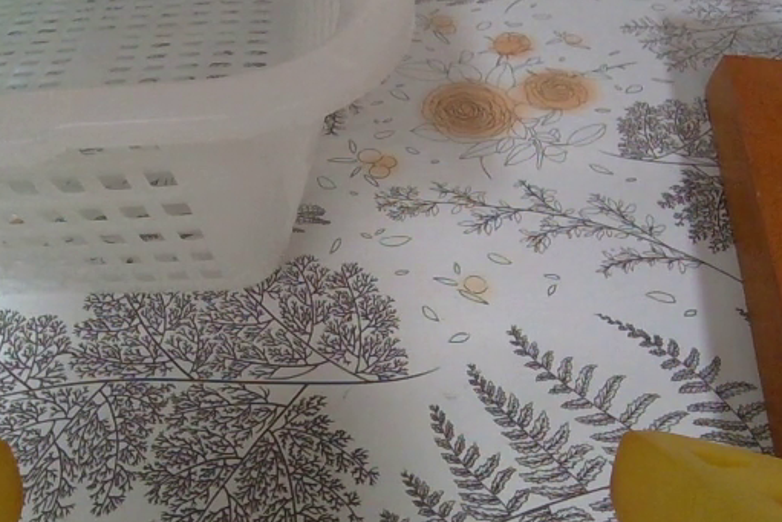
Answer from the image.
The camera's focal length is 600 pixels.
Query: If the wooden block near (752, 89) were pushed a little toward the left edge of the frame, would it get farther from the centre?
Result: no
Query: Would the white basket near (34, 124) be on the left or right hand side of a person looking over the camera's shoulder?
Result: left
